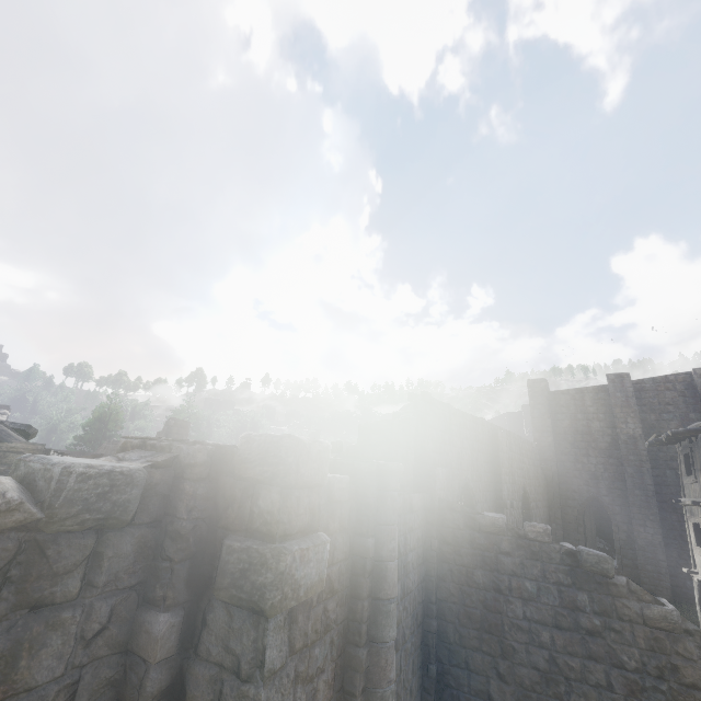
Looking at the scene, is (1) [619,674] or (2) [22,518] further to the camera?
(1) [619,674]

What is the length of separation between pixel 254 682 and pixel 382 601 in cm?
444

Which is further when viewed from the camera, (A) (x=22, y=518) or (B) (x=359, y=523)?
(B) (x=359, y=523)

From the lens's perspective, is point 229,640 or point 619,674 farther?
point 619,674

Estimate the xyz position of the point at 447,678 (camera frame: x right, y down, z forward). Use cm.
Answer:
(258, 874, 934)

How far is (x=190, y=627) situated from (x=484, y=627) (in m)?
9.51

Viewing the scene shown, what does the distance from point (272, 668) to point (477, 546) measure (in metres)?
9.10

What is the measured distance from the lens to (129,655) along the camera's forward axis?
285cm

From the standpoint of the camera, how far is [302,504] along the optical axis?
341 centimetres

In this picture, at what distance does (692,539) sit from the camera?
14859 millimetres

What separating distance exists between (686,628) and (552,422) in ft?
62.1

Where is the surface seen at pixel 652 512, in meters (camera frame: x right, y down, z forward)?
(17.60, 9.42, 20.44)

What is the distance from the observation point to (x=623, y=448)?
22.1 meters

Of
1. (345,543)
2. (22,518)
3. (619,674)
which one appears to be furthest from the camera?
(619,674)

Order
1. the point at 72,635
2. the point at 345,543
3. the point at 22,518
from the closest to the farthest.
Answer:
the point at 22,518, the point at 72,635, the point at 345,543

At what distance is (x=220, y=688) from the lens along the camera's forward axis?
2.72 metres

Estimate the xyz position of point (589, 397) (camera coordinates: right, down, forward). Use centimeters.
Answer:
(1666, 324, 2441)

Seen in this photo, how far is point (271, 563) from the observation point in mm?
2838

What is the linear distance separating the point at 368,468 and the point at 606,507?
75.8ft

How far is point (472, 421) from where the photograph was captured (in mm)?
15703

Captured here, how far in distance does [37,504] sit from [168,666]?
5.62 feet

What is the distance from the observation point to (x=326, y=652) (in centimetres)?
545

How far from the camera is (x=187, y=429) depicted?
20703mm
